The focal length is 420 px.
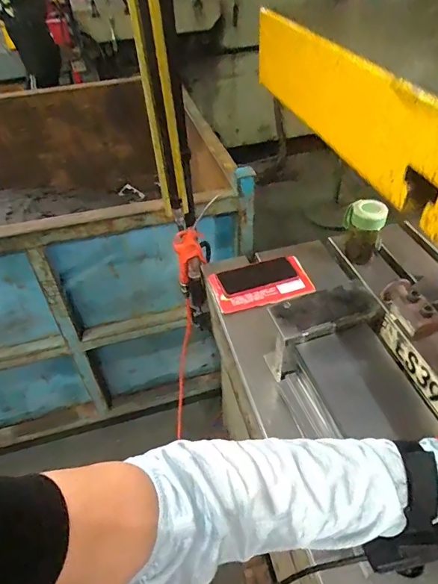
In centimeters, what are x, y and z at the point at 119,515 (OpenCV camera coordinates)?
(-6.0, 13.6, 25.4)

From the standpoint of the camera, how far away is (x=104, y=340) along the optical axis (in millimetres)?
1368

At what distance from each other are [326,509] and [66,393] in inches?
56.00

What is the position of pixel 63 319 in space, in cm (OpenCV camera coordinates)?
(-47.8, 8.4, 128.3)

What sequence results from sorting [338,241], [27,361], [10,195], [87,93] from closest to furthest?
[338,241], [27,361], [87,93], [10,195]

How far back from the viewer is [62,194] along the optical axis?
6.771 ft

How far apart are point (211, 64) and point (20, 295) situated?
6.620ft

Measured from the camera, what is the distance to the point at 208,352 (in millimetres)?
1658

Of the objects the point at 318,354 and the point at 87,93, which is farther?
the point at 87,93

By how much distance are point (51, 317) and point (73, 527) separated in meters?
1.133

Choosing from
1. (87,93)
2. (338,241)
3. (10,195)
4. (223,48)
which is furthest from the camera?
(223,48)

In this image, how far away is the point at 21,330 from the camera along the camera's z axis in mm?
1291

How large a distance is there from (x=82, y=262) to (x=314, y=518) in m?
0.993

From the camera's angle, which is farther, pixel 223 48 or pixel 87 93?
pixel 223 48

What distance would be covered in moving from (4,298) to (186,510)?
3.597ft

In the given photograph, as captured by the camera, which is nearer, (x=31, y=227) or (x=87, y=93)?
(x=31, y=227)

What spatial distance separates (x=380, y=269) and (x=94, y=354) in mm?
947

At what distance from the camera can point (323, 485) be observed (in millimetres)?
313

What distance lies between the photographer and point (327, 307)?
24.96 inches

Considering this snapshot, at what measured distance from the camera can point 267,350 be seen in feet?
2.486

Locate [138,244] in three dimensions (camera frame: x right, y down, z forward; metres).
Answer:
(-0.228, -0.135, 1.186)

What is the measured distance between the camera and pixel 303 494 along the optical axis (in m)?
0.307

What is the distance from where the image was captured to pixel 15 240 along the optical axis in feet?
3.400
